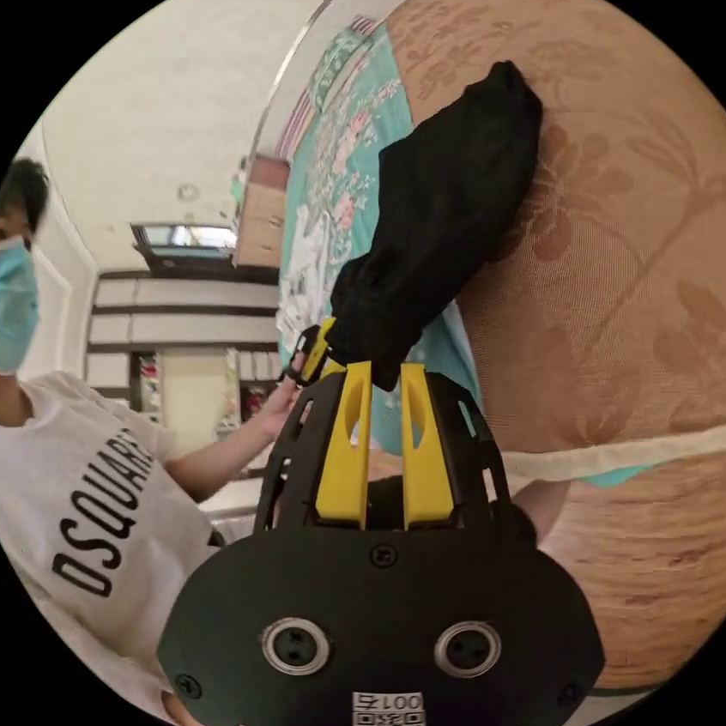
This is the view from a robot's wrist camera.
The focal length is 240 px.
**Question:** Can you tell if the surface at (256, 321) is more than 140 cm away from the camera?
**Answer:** Yes

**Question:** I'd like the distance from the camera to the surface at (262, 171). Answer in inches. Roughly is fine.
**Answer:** 56 in

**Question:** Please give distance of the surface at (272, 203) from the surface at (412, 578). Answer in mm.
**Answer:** 2159 mm

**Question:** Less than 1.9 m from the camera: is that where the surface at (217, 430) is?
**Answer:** No

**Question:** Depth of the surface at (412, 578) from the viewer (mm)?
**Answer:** 38 mm

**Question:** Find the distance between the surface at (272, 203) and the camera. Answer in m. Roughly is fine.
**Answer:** 1.61 m

